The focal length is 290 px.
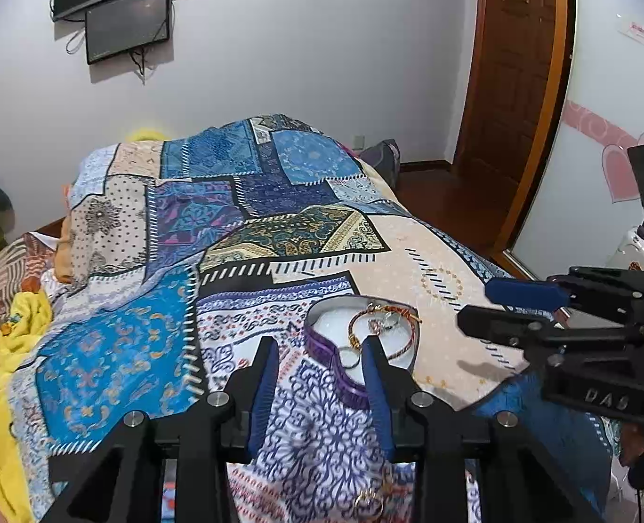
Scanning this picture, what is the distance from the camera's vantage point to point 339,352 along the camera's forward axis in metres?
0.217

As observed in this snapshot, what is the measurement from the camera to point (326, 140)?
0.756 m

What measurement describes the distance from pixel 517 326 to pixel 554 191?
3.756 feet

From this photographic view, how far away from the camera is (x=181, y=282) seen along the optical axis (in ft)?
0.989

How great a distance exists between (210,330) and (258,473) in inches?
5.20

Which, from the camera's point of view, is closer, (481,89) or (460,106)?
(481,89)

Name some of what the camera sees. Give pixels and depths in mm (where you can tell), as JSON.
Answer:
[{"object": "patchwork bedspread", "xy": [132, 354], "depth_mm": 223}, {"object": "shiny ring", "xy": [384, 322]}, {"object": "plain ring", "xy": [348, 356]}, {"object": "heart-shaped purple box", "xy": [344, 383], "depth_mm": 192}]

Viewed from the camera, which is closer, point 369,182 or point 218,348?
point 218,348

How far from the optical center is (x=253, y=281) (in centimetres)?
29.1

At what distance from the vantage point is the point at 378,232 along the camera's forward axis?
1.296 ft

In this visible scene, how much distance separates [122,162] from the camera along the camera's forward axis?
1.809 ft

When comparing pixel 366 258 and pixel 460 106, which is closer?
pixel 366 258

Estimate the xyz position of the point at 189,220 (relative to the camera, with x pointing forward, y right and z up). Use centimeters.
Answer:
(50.1, -24.9, 7.8)

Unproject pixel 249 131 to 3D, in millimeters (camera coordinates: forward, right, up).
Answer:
(708, -193, 350)

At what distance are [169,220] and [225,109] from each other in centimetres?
100.1

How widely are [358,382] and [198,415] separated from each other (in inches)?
5.51

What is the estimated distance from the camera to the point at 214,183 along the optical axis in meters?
0.585

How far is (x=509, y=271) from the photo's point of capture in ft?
3.677
